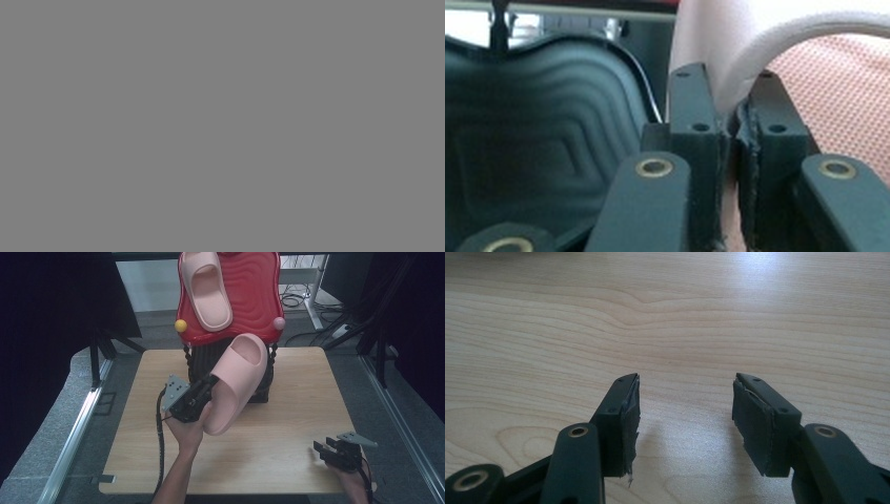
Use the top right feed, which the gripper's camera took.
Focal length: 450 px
<question>Which is the more distant of the spot at (x=511, y=165) and the spot at (x=728, y=27)?</question>
<answer>The spot at (x=511, y=165)</answer>
<question>Estimate depth: the spot at (x=533, y=215). Measure in inches. A rough figure will do.</question>
<answer>13 in</answer>
<question>What's the distance from my viewpoint to the spot at (x=509, y=45) (inches)? A rough figure will do.</question>
<answer>16 in</answer>
<question>Where along the depth axis is the spot at (x=460, y=199), counting from the camera (inches)? A rough figure will do.</question>
<answer>12 in</answer>
